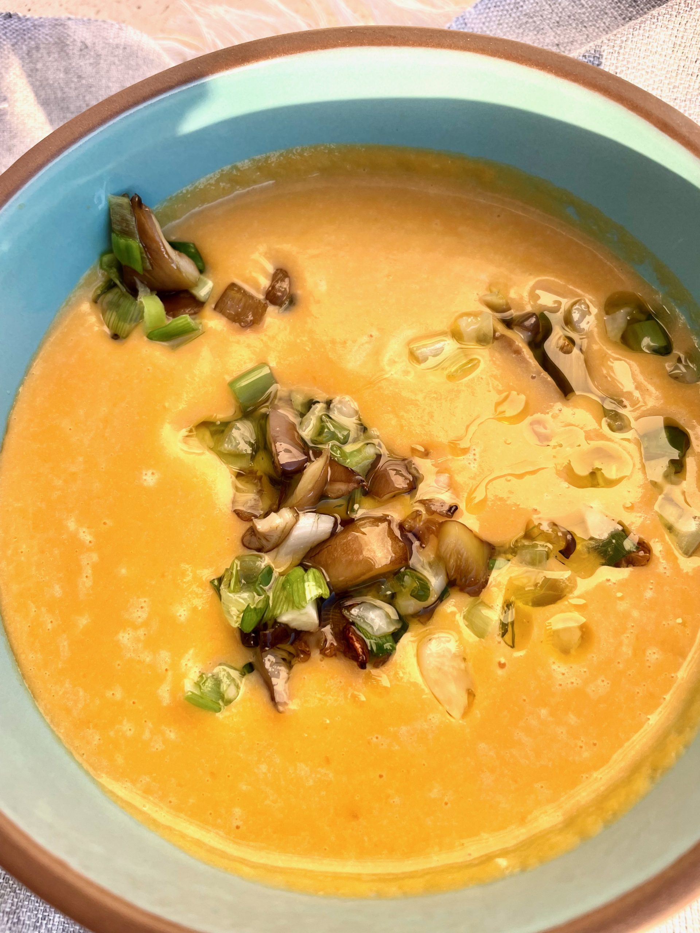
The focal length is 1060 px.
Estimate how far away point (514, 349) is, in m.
0.230
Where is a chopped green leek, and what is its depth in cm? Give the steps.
Location: (126, 233)
Edges: (114, 194), (137, 272)
Size in pixels = √((137 - 114)² + (272 - 194)²) = 81 px
True size ≈ 1.7 cm
Distance = focal length · true size / size in pixels = 1060 · 1.7 / 81 = 22.2 cm
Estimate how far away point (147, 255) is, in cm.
22.3
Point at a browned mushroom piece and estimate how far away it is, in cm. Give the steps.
Location: (360, 553)
Edges: (309, 565), (402, 539)
Size in pixels = √((402 - 309)² + (565 - 539)²) = 97 px
True size ≈ 2.0 cm
Distance = focal length · true size / size in pixels = 1060 · 2.0 / 97 = 21.9 cm
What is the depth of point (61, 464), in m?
0.228
